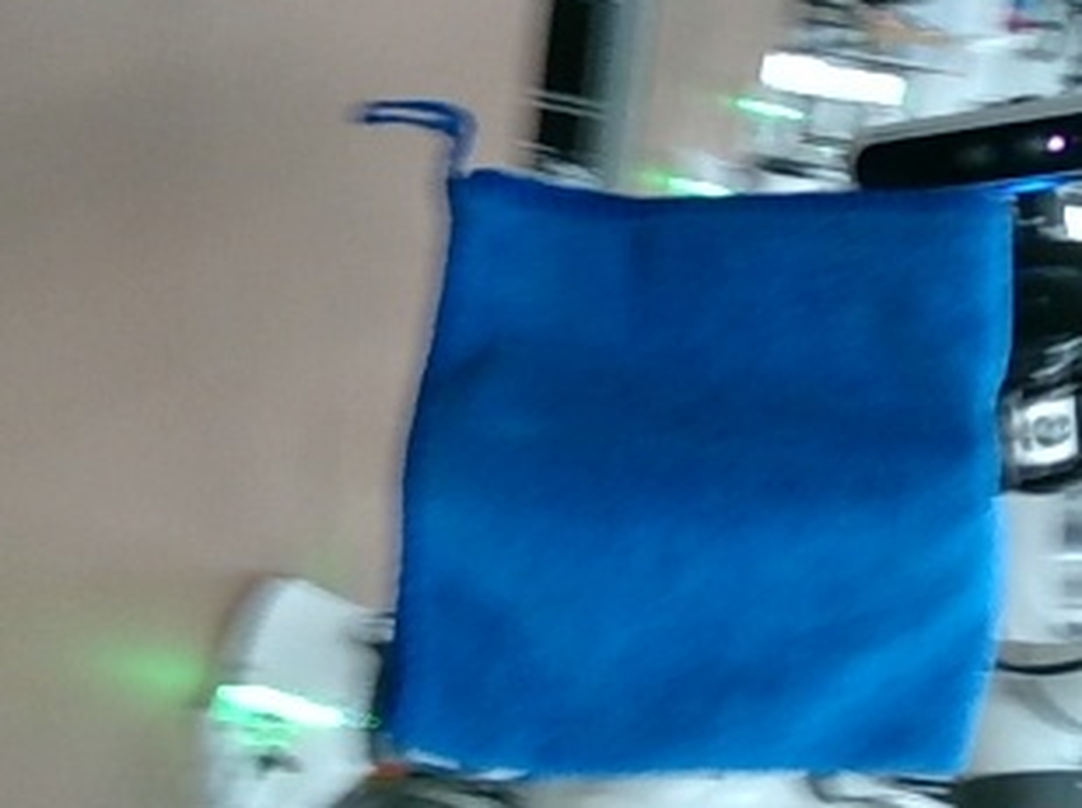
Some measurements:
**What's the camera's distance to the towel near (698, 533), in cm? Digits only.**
30.1

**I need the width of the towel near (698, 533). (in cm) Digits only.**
13.4

